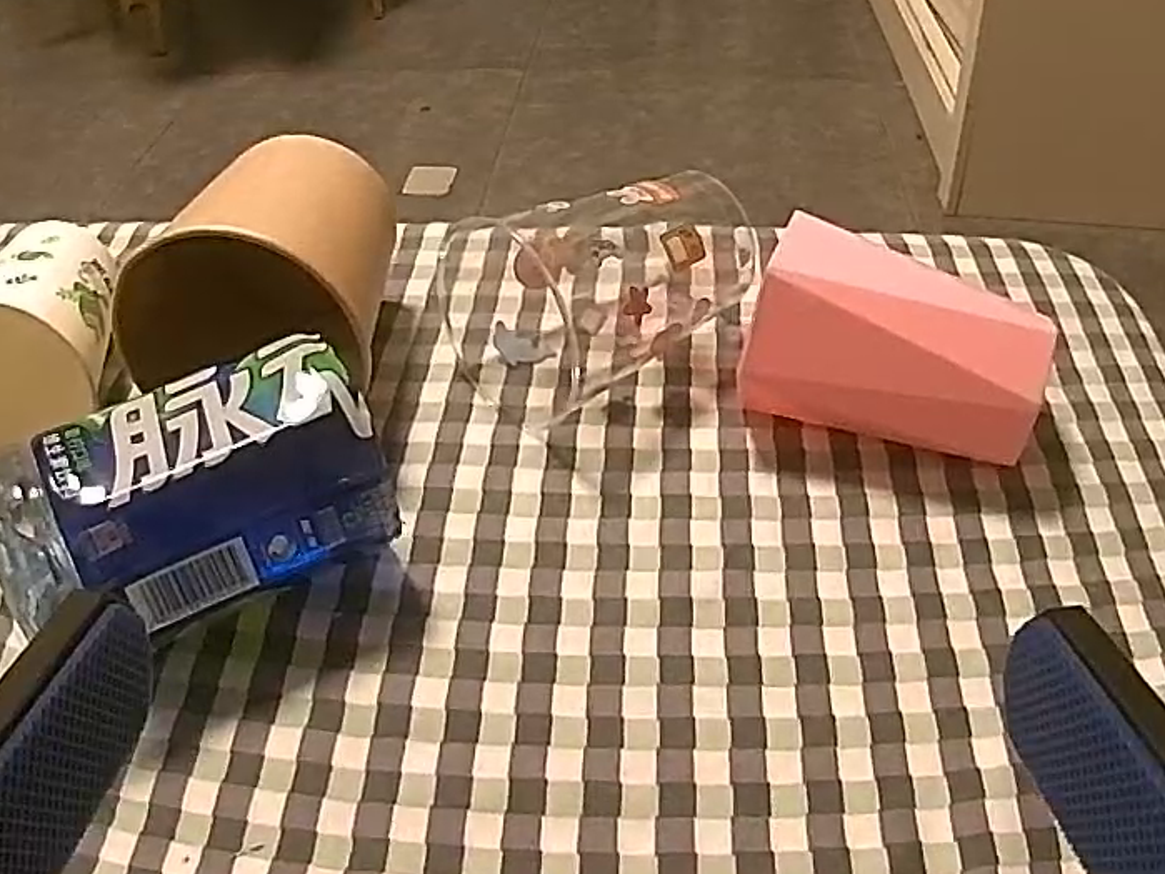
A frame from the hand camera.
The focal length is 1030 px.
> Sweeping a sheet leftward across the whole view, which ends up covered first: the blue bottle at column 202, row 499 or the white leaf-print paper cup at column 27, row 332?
the blue bottle
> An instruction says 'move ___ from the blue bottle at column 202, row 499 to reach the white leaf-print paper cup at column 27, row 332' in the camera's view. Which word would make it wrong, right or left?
right
